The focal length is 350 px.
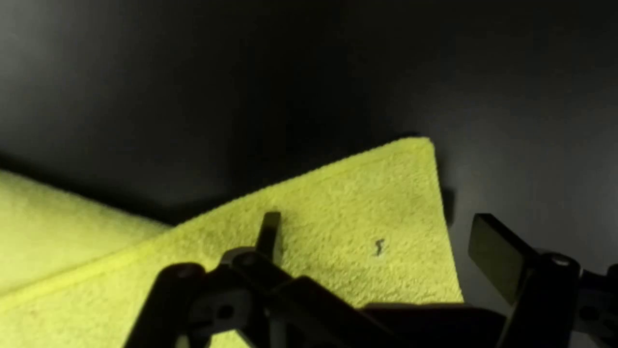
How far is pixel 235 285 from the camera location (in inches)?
4.29

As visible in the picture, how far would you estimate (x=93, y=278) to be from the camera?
152 mm

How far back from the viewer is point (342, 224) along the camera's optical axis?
161 mm

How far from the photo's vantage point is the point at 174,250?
0.504 ft

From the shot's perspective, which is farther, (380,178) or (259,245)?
(380,178)

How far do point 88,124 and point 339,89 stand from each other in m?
0.103

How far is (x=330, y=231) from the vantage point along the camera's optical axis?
16.0 centimetres

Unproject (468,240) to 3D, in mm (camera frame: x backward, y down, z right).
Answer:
(-179, 33, 79)

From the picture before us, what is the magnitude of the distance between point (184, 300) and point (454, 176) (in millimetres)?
129

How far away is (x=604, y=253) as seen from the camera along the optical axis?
0.190 meters

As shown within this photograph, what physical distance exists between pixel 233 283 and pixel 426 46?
0.119 meters

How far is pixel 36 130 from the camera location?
142mm

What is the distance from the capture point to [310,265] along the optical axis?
16.1cm

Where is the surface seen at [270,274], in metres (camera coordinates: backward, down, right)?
(-0.107, 0.030, -0.012)

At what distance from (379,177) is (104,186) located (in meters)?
0.120

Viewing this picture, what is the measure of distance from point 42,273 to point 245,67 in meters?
0.122

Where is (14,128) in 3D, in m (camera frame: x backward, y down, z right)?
(-0.141, -0.019, -0.118)

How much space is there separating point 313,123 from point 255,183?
37 mm

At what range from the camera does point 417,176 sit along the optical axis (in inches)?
6.37

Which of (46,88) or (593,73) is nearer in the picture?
(46,88)
